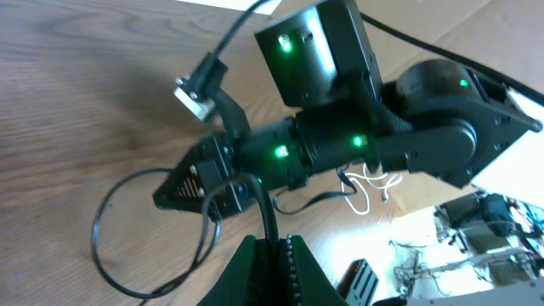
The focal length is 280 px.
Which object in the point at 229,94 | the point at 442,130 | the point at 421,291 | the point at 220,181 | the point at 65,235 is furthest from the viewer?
the point at 421,291

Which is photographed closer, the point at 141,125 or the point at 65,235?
the point at 65,235

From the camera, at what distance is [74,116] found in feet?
1.23

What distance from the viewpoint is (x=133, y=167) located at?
1.299 ft

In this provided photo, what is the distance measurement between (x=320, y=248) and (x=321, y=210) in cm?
9.3

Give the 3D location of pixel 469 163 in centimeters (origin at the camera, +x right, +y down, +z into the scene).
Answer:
(12.9, 0.7, 18.1)

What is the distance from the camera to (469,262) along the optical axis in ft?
7.45

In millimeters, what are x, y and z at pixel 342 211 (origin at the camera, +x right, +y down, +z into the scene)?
(171, 144, 685)

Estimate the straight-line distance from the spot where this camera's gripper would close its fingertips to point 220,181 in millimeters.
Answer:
126

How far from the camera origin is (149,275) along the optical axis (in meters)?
0.34

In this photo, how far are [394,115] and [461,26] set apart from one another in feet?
2.23

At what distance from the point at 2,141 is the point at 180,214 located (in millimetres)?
222

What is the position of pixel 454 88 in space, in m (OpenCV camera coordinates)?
(0.116, -0.041, 0.176)

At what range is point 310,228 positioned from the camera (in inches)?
22.81

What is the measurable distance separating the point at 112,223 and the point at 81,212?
0.122 ft

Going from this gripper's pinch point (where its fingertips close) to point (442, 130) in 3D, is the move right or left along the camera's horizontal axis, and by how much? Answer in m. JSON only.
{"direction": "right", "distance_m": 0.103}

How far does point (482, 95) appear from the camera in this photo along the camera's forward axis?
0.587ft

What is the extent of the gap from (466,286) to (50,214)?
335.4 centimetres

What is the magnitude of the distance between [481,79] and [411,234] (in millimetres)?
2937

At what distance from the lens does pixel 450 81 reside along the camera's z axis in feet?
0.60

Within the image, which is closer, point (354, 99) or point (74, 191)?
point (354, 99)

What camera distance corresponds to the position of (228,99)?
0.831 ft

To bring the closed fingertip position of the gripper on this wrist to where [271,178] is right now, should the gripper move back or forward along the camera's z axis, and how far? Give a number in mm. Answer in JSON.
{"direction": "forward", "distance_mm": 127}

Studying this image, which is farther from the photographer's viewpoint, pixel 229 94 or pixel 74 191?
pixel 229 94

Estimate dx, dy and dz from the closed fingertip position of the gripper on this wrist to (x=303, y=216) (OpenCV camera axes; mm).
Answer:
(64, 99, 489)

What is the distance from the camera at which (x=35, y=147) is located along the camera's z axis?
0.33m

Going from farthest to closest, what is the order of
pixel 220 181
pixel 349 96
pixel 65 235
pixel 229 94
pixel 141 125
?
1. pixel 229 94
2. pixel 141 125
3. pixel 65 235
4. pixel 220 181
5. pixel 349 96
